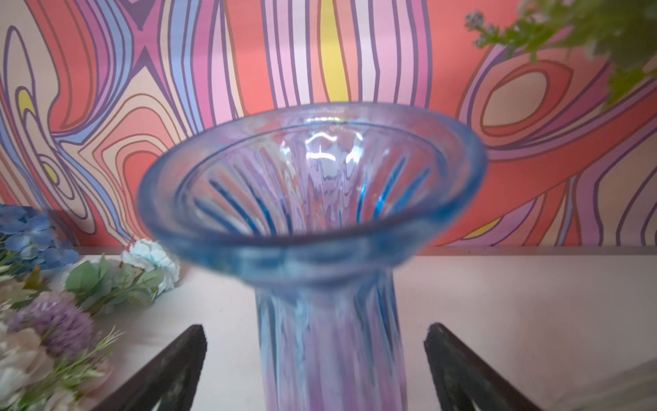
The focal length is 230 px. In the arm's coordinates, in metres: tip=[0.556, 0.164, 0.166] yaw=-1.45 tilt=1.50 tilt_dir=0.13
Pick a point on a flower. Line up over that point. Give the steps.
Flower: pixel (62, 324)
Where the gripper would land: below the image
Gap right in the image ≈ -0.227 m
Gap up in the image ≈ 0.069 m
Image right, in the arm's axes = (cos(yaw), sin(yaw)) = (cos(-1.45), sin(-1.45)) = (0.121, -0.993)
Image up, in the arm's axes = (-sin(yaw), cos(yaw)) = (0.993, 0.121)
Move = gap right · image right + gap up · image up = -0.227 · (0.121, -0.993) + 0.069 · (0.993, 0.121) = (0.041, 0.234) m
Goal = tip + move = (0.556, 0.164) + (0.041, 0.234) = (0.597, 0.398) m
Length of the move = √(0.041² + 0.234²) = 0.238 m
Lined up already (within 0.02 m)? 0.238 ≥ 0.02, so no
